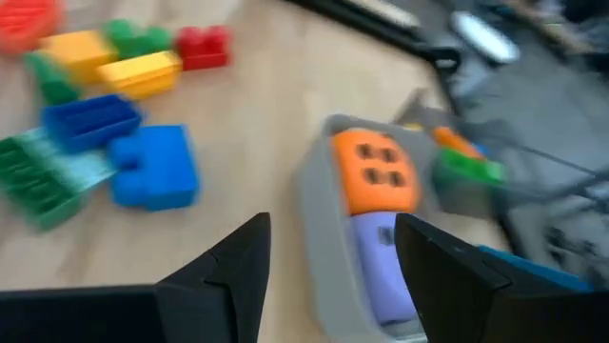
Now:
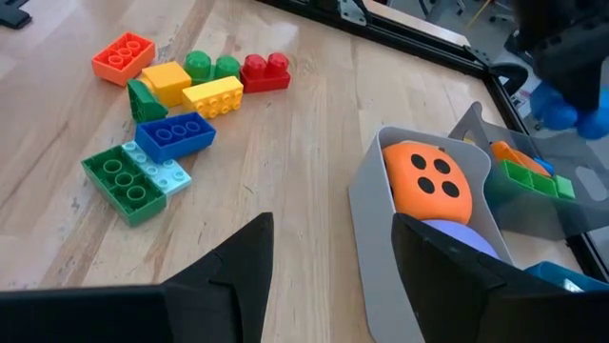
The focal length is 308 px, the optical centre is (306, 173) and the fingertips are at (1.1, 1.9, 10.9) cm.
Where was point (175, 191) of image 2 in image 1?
[95, 187]
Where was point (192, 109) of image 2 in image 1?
[112, 89]
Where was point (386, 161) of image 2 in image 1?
[334, 150]
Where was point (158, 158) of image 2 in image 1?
[72, 149]
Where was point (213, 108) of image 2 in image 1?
[138, 88]
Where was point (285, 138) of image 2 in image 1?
[227, 122]
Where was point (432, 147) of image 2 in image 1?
[380, 134]
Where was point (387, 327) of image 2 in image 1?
[335, 320]
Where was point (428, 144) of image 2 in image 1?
[376, 131]
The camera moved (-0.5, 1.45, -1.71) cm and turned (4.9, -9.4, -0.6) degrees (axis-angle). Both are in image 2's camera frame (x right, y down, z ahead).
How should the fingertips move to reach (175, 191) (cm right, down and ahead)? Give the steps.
Match in image 1: (95, 187)
Lens distortion: small
With the camera's turn undone = (95, 187) rotated by (-4.9, 9.4, 0.6) degrees = (161, 209)
Disparity in y = 209 − 191 = 18 px
Pixels from centre = 209 − 173 = 36 px
Depth = (focal length × move down − pixels from centre × move ahead) ÷ disparity = (308 × 1.45 − 36 × (-1.71)) ÷ 18 = (446.6 − (-61.56)) ÷ 18 = 508.16 ÷ 18 = 28.2 cm
Right of the camera = (x − centre x) × depth ÷ focal length = (175 − 306) × 28.2 ÷ 308 = -12.0 cm
Down from the camera = (y − centre y) × depth ÷ focal length = (191 − 173) × 28.2 ÷ 308 = 1.6 cm
Offset = (right, down, depth) − fingertips = (-12.0, 1.6, 28.2) − (1.1, 1.9, 10.9) = (-13.1, -0.3, 17.3) cm
Between the fingers? no
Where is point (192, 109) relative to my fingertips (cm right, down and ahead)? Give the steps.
Match in image 1: (112, 89)
Lens distortion: small
With the camera's turn undone = (112, 89) rotated by (-4.9, 9.4, 0.6) degrees = (180, 121)
Disparity in x = 180 − 192 = -12 px
Pixels from centre = 180 − 306 = -126 px
Depth = (focal length × move right − pixels from centre × move ahead) ÷ disparity = (308 × (-0.5) − (-126) × (-1.71)) ÷ (-12) = (-154 − 215.46) ÷ (-12) = -369.46 ÷ (-12) = 30.8 cm
Right of the camera = (x − centre x) × depth ÷ focal length = (192 − 306) × 30.8 ÷ 308 = -11.4 cm
Down from the camera = (y − centre y) × depth ÷ focal length = (109 − 173) × 30.8 ÷ 308 = -6.4 cm
Offset = (right, down, depth) − fingertips = (-11.4, -6.4, 30.8) − (1.1, 1.9, 10.9) = (-12.5, -8.3, 19.9) cm
Between the fingers? no
